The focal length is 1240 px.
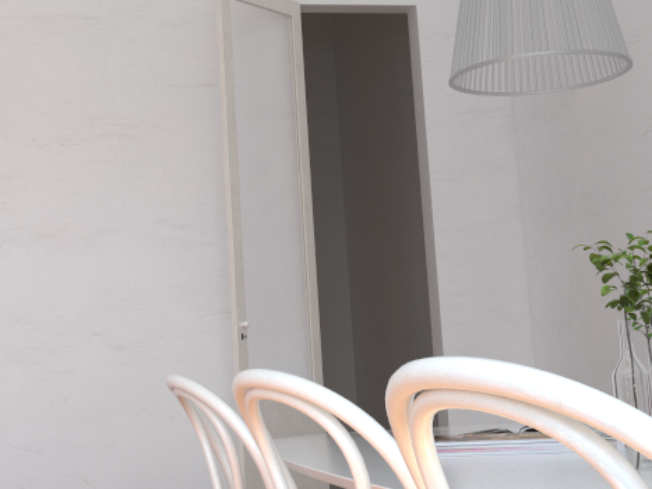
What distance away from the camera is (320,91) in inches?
263

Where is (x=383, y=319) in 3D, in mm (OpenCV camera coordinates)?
(273, 358, 6069)

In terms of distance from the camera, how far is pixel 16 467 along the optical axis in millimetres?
3944

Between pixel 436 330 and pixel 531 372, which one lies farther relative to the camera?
pixel 436 330

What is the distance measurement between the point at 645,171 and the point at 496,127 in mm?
925

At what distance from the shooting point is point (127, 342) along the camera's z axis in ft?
13.4

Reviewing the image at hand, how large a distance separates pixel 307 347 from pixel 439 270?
0.56 meters

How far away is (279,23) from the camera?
425 centimetres

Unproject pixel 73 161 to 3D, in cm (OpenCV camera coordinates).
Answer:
(-85, -28, 410)

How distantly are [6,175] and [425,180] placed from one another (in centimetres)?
148

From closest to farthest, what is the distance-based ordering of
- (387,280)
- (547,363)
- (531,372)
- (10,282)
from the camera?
(531,372) → (10,282) → (547,363) → (387,280)

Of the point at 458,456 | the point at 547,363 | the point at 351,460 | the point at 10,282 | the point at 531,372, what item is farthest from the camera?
the point at 547,363

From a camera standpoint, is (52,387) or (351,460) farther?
(52,387)

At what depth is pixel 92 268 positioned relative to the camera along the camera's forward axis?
4.07 meters

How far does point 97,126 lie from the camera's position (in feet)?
13.6

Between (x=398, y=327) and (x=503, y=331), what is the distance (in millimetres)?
1452

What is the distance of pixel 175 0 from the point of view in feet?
13.9

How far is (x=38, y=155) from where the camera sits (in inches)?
160

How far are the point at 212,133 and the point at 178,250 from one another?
1.39 feet

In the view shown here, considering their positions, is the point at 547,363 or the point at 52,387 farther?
the point at 547,363

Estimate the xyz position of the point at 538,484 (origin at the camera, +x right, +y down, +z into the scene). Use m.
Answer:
(0.24, 0.28, 1.48)

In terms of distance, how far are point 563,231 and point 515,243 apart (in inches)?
12.4

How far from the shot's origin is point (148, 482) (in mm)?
4050
